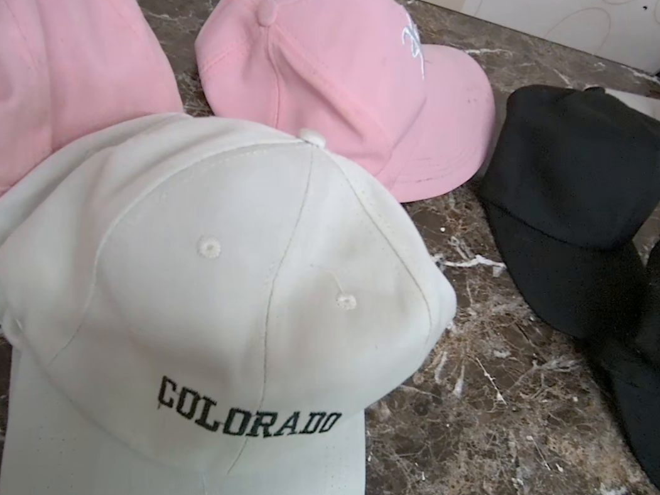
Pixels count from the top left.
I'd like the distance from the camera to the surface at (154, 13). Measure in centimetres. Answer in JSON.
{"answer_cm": 33.4}
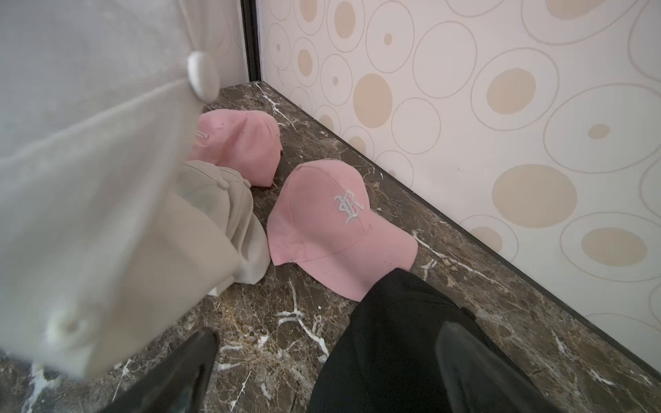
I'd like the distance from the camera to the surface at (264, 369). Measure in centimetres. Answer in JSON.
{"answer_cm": 25.9}
